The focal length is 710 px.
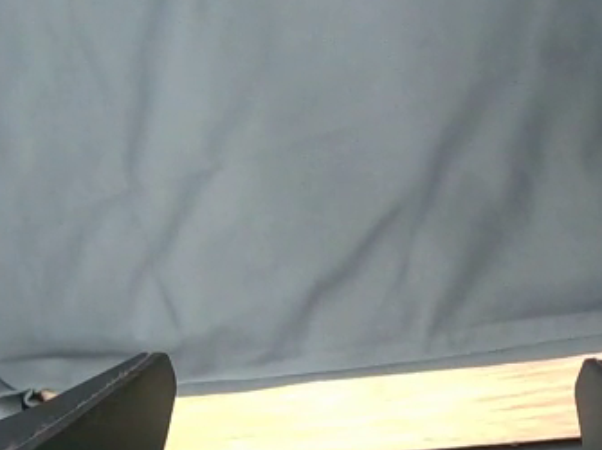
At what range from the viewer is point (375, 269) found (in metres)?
0.290

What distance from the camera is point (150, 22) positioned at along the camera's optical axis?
31.2 cm

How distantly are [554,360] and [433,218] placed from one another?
0.073 metres

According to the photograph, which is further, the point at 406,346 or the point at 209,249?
the point at 209,249

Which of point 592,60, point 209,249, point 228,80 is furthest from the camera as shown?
point 209,249

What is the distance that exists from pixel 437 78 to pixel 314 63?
0.050 metres

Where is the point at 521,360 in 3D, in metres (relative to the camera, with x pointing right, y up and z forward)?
(0.087, -0.054, 0.268)

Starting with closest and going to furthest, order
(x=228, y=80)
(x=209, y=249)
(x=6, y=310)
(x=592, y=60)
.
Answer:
(x=592, y=60) → (x=228, y=80) → (x=209, y=249) → (x=6, y=310)

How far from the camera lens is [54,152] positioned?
36.2cm

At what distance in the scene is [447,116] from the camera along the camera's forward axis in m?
0.258

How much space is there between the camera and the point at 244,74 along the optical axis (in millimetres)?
297

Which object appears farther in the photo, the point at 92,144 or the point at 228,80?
the point at 92,144

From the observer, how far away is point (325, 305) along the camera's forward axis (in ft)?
1.009

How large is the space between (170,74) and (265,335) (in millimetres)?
122

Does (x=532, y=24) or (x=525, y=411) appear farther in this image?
(x=525, y=411)

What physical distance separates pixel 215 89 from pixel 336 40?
0.060 meters

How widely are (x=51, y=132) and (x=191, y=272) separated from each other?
0.097 metres

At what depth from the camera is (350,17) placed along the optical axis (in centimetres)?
26.7

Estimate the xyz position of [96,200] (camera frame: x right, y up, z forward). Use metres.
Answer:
(-0.098, 0.011, 0.357)

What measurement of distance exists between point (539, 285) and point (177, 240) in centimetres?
16.9

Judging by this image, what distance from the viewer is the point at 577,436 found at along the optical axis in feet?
0.871

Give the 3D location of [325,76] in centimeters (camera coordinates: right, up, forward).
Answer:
(1.0, 5.7, 27.9)

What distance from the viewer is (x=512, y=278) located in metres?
0.262
